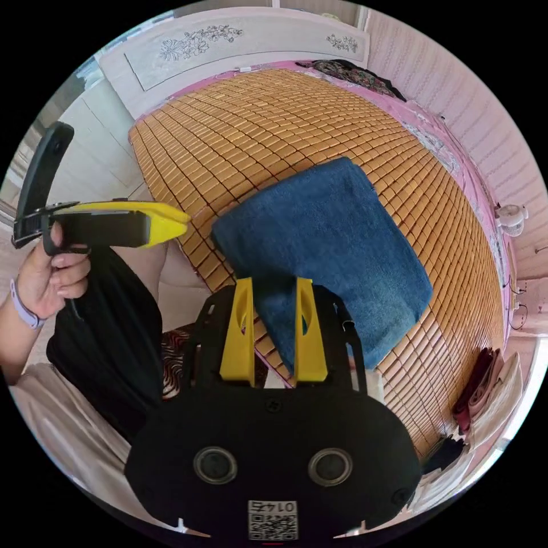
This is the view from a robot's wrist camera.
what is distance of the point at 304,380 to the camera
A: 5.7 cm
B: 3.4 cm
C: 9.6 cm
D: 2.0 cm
A: 5.7 cm
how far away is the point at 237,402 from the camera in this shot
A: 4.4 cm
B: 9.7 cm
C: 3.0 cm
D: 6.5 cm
A: 4.4 cm
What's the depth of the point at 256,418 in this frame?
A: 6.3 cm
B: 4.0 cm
B: 4.0 cm
